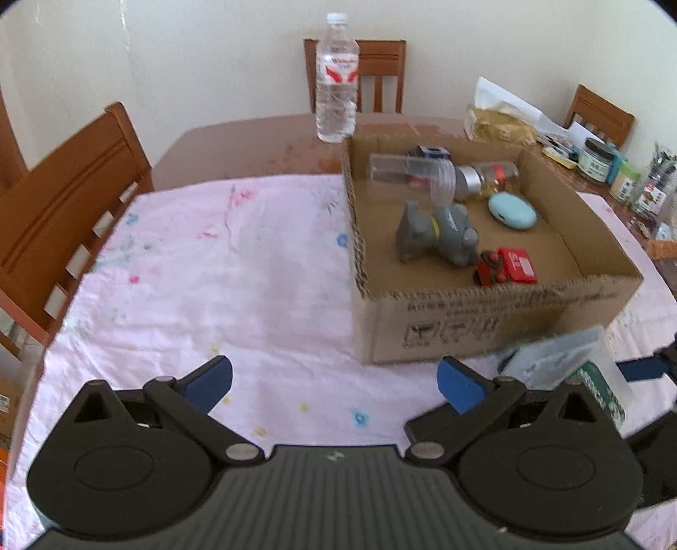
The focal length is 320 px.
<question>By how much does the camera's distance to the cardboard box at (486, 325) exceed its distance to the point at (460, 375)?</question>
<answer>~7.8 centimetres</answer>
<question>By how much does the camera's distance to the point at (410, 393) exceed its distance to the point at (410, 297)?</question>
<answer>~4.3 centimetres</answer>
<question>By how much does the camera's distance to the point at (219, 75) exceed its distance to the point at (185, 387)?</question>
<answer>~90.4 centimetres</answer>
<question>By how much does the camera's distance to the point at (177, 119) exceed its distance to the point at (574, 164)?</question>
<answer>~63.5 centimetres</answer>
